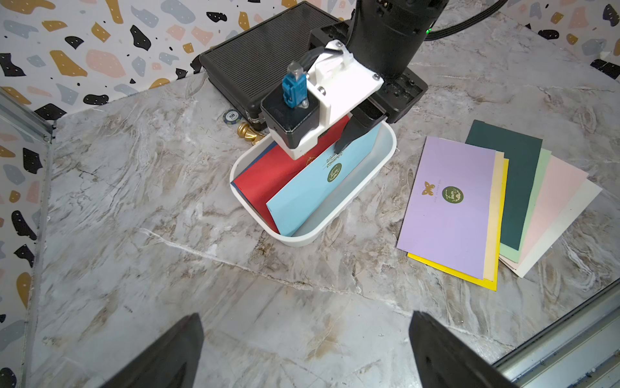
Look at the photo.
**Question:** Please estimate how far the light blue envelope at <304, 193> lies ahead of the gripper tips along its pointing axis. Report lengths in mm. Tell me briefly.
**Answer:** The approach-axis offset between the TCP and the light blue envelope at <304, 193> is 200 millimeters.

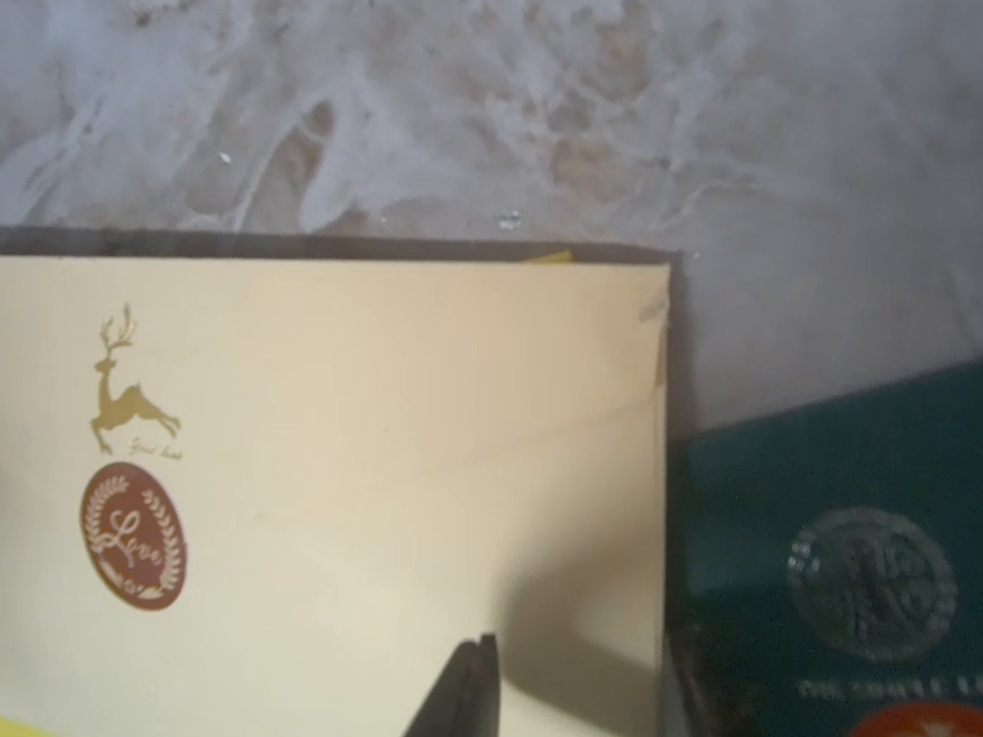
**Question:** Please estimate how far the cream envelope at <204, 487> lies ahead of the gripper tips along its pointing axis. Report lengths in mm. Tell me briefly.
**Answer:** The approach-axis offset between the TCP and the cream envelope at <204, 487> is 30 millimeters.

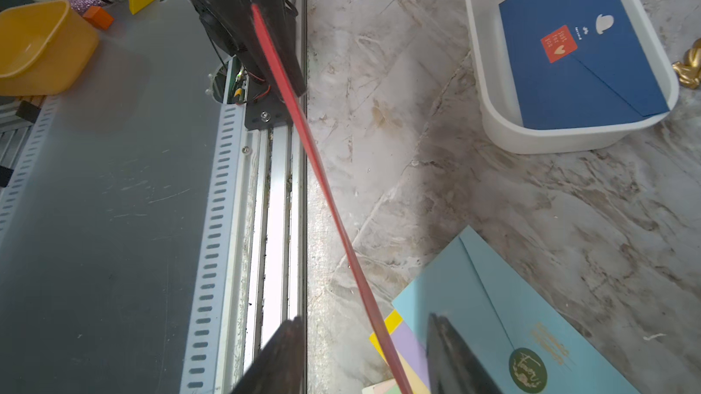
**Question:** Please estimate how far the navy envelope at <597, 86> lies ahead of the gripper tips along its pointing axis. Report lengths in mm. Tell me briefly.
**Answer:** The approach-axis offset between the TCP and the navy envelope at <597, 86> is 225 millimeters.

